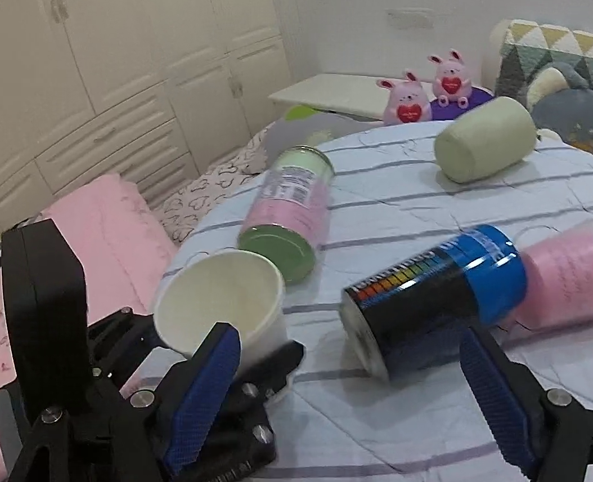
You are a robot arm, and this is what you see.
Q1. Give me the direct distance from the surface at 484,29 to the surface at 501,138. In centimeters, please. Just the number.
A1. 100.8

Q2. Which of the surface at 443,366 or the surface at 71,114 is the shorter distance from the camera?
A2. surface at 443,366

Q3. How far is the surface at 374,144 from where the picture was taken? In centimeters, please. Just the number.
A3. 43.7

